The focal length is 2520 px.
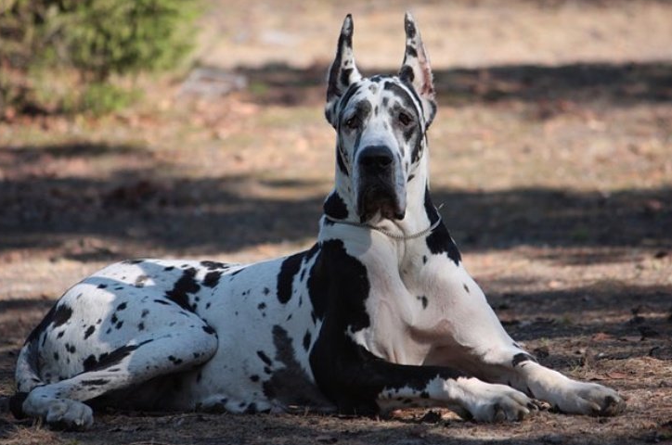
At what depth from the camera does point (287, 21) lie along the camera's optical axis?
5317 cm

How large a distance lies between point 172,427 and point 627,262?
10.6 meters

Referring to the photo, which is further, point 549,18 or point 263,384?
point 549,18

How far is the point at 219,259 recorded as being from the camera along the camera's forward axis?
25.4m

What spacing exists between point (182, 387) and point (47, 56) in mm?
20069

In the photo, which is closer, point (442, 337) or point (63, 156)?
point (442, 337)

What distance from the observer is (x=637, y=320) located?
17585 mm

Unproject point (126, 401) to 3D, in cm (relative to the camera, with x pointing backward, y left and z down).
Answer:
(-1424, 118, 101)

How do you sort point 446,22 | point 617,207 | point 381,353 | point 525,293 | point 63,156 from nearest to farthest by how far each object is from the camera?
point 381,353, point 525,293, point 617,207, point 63,156, point 446,22

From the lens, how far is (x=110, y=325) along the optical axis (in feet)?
47.9

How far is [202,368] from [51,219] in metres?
15.2

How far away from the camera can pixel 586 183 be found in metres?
30.2

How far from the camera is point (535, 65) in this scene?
41.6 meters

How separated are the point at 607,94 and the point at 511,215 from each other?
30.7ft

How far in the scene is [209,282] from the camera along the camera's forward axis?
49.8ft

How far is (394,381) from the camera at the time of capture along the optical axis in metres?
12.7

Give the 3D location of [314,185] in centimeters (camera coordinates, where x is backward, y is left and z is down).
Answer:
(-3096, 27, -45)

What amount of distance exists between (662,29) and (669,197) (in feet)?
72.9

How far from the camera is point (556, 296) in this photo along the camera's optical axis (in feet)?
67.0

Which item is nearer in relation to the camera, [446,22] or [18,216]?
[18,216]

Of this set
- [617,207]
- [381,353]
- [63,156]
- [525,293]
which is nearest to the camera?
[381,353]

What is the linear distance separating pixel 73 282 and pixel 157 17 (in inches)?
456

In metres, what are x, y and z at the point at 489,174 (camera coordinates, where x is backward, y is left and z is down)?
(-31.17, -1.90, -0.59)
